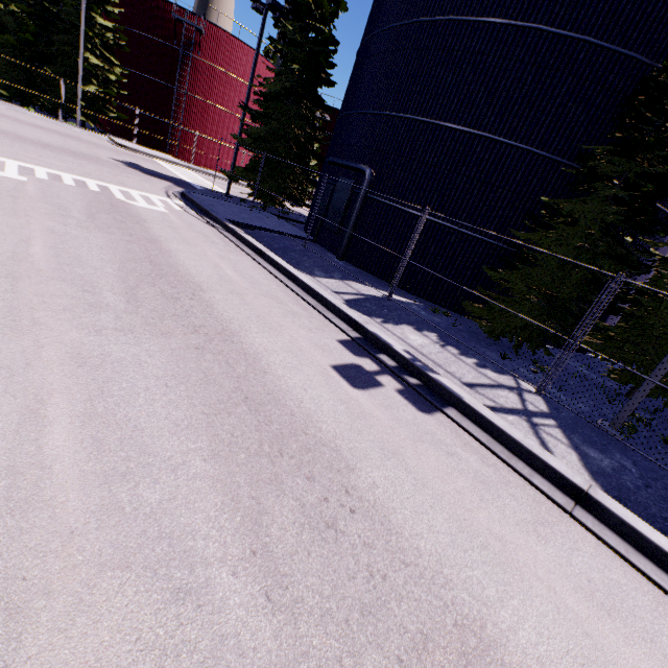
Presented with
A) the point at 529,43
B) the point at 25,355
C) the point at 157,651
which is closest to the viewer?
the point at 157,651

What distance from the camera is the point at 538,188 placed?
11578 mm

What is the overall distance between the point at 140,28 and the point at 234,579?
144ft

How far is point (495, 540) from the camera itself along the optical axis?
373 centimetres

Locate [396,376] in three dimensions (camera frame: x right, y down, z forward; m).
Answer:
(1.23, 0.84, 6.62)

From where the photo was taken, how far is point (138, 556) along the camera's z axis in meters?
2.43

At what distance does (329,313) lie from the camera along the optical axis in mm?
8352

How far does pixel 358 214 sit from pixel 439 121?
14.4 ft

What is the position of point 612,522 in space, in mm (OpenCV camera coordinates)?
(3783, 2563, 4543)

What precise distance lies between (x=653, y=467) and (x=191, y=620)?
28.5ft

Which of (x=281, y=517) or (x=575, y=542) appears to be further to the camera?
(x=575, y=542)

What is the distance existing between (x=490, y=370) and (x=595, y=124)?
904 centimetres

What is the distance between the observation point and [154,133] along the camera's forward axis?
3344 centimetres

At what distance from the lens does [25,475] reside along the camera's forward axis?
2.66 meters

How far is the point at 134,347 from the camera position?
15.1 feet

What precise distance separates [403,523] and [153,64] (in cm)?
4266

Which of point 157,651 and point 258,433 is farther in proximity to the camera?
point 258,433

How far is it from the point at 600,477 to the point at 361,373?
4626 millimetres

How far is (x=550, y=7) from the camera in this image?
33.4 ft

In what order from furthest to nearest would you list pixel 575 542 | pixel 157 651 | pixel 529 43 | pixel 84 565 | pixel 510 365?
pixel 529 43 → pixel 510 365 → pixel 575 542 → pixel 84 565 → pixel 157 651

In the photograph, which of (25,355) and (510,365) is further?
(510,365)

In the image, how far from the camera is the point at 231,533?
2.80m

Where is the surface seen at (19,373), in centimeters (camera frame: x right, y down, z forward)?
(-333, 41, 353)
